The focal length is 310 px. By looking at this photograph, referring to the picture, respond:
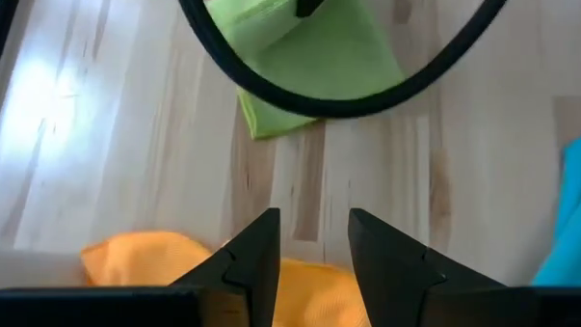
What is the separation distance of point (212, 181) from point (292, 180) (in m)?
0.077

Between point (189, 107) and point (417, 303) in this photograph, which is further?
point (189, 107)

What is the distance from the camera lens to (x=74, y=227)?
0.312 m

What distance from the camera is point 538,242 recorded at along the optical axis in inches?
9.08

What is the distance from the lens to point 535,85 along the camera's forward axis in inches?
10.15

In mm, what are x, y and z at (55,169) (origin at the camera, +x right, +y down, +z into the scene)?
(-254, 6, 333)

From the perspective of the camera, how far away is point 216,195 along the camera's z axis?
11.43 inches

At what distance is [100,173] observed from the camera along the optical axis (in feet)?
1.053

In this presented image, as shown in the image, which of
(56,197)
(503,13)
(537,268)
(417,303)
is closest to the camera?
(417,303)

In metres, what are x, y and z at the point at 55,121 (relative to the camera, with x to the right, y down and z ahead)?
(-0.265, -0.048, 0.349)

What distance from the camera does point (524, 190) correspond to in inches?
9.48

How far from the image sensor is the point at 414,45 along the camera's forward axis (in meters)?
0.287

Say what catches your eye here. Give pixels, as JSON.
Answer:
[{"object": "black cable", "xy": [346, 107]}]

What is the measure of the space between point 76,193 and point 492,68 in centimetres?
41.6

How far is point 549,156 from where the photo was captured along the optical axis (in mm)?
243

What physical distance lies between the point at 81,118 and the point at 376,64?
1.043 feet

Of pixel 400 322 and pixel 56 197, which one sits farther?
pixel 56 197

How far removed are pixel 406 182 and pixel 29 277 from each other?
0.306 m
